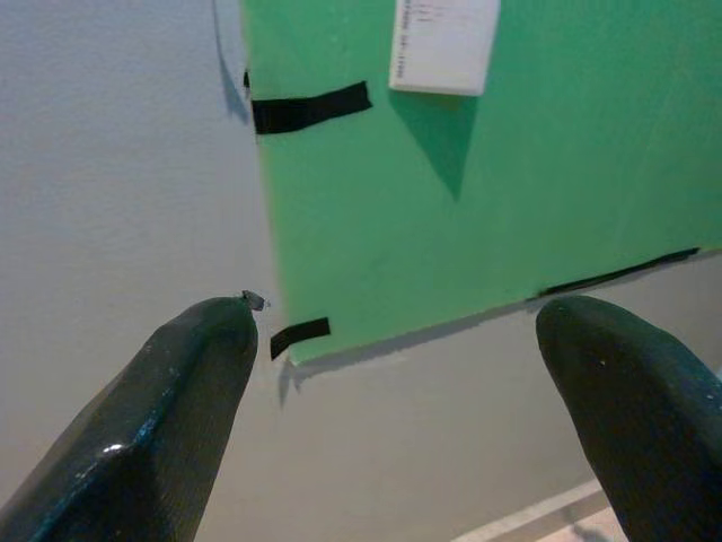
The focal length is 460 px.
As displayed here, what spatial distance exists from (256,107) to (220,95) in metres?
0.016

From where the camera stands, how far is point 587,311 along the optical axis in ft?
0.290

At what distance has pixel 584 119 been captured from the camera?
0.922ft

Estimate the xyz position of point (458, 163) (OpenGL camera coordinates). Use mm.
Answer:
(55, 62, -265)

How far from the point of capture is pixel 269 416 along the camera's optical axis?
1.109ft

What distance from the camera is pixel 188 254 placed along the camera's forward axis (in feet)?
0.784

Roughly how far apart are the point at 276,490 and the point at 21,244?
0.948 feet

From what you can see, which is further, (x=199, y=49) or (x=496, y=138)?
(x=496, y=138)

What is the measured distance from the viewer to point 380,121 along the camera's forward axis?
0.758 ft

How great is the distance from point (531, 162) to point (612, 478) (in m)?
0.240

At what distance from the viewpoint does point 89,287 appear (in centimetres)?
23.1

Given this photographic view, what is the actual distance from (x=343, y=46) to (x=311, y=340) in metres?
0.181

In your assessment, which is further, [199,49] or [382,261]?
[382,261]

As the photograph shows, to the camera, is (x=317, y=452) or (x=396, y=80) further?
(x=317, y=452)

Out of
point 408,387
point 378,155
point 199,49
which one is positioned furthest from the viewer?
point 408,387

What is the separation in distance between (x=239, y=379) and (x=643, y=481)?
2.78 inches

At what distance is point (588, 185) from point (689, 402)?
0.947 feet

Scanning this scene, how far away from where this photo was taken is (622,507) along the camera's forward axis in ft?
0.248

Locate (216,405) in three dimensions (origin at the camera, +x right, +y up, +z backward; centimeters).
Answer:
(-2.5, -2.3, -7.8)

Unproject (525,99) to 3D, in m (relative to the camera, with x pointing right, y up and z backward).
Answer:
(0.090, 0.095, -0.256)

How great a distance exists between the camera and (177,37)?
0.604 ft

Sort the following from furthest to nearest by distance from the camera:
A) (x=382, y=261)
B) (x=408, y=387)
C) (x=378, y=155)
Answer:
1. (x=408, y=387)
2. (x=382, y=261)
3. (x=378, y=155)

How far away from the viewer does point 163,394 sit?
63 mm
